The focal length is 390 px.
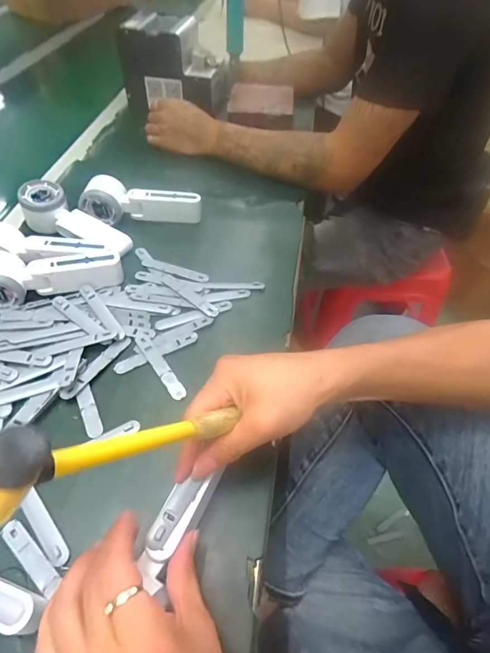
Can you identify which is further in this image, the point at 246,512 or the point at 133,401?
the point at 133,401

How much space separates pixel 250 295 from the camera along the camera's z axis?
48.7 cm

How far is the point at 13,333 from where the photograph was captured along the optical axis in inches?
16.80

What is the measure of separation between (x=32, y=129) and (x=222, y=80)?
3.759 feet

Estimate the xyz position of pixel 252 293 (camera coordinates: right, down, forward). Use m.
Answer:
(0.009, -0.042, 0.489)

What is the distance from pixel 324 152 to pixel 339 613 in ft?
2.00

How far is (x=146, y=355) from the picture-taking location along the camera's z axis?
1.391 ft

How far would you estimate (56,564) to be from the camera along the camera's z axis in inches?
11.93

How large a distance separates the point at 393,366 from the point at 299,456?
0.17 metres

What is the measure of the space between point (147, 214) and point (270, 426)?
1.315 feet

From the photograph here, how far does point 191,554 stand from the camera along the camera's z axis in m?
0.27

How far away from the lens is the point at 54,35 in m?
1.38

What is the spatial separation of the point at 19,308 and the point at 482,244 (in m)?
1.37

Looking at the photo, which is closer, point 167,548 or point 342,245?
point 167,548

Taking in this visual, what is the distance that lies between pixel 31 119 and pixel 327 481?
180.9 cm

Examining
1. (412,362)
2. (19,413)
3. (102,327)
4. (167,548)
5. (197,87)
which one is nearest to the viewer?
(167,548)

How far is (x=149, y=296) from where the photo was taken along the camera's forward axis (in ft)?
1.55

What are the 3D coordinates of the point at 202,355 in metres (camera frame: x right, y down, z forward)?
(-0.047, 0.032, 0.427)

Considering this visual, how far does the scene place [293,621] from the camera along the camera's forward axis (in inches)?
16.97

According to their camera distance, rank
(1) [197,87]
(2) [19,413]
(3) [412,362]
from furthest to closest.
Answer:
(1) [197,87], (2) [19,413], (3) [412,362]

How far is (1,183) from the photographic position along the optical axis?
175.6 cm

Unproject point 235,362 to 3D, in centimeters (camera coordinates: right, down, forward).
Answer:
(-0.7, 2.8, 30.5)

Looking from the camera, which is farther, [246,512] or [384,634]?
[384,634]
